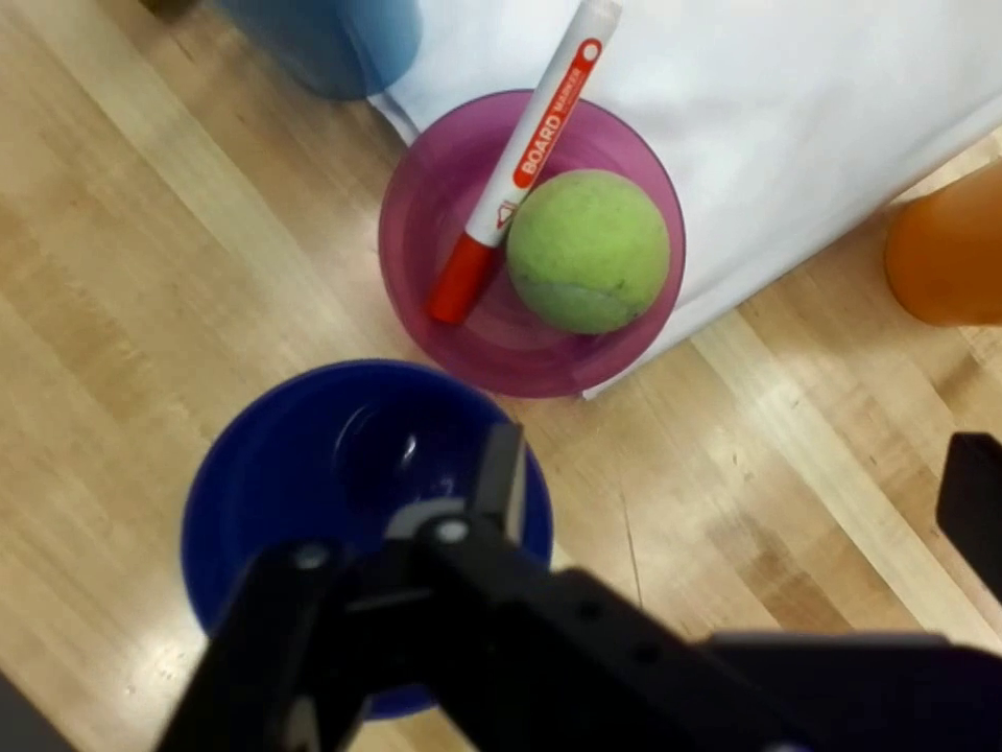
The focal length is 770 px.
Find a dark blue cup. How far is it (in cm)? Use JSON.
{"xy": [343, 43], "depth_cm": 26.9}
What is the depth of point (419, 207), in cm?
30.0
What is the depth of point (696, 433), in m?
0.36
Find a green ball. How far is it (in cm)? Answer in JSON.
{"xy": [590, 238], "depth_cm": 28.1}
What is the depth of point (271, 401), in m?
0.20
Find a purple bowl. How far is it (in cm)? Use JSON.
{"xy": [506, 353], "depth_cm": 31.3}
